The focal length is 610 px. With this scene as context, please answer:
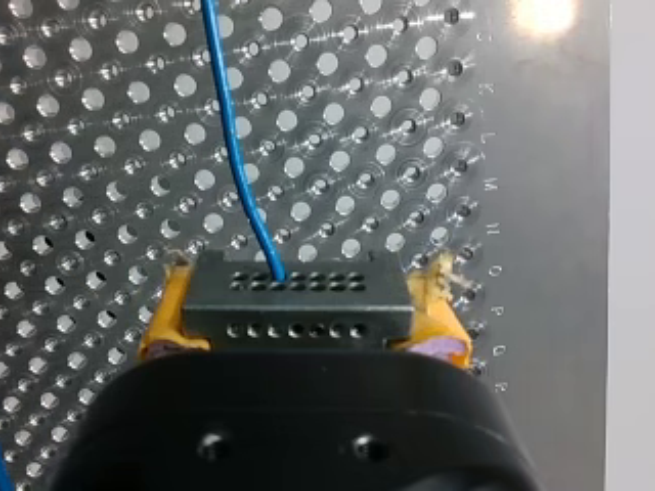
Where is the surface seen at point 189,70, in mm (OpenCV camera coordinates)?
(-58, -73, 255)

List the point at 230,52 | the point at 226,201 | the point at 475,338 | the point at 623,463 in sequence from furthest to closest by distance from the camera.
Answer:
the point at 623,463, the point at 475,338, the point at 226,201, the point at 230,52

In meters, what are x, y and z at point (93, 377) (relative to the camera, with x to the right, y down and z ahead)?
(-0.117, 0.066, 0.301)

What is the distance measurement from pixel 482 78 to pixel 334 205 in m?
0.080

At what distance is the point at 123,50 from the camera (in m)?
0.253

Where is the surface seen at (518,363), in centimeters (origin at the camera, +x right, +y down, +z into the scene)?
(9.1, 5.6, 29.8)

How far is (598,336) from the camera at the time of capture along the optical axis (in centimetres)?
29.4

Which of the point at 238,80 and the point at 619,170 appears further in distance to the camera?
the point at 619,170

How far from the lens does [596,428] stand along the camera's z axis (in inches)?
12.17

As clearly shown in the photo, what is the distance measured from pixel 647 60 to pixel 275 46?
0.510ft

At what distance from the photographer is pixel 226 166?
268 mm

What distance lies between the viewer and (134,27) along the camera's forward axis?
9.84 inches

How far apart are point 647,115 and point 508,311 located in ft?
0.338

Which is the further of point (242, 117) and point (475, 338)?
point (475, 338)

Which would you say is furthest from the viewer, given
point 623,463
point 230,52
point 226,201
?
point 623,463

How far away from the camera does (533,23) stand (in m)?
0.251

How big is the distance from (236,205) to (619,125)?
0.170 metres

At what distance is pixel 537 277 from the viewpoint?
28.4cm

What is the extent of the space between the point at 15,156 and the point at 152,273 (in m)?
0.079

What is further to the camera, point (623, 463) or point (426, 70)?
point (623, 463)

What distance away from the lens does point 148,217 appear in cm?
27.5

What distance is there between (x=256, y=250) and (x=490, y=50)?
130 millimetres

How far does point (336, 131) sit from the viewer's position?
0.264 m
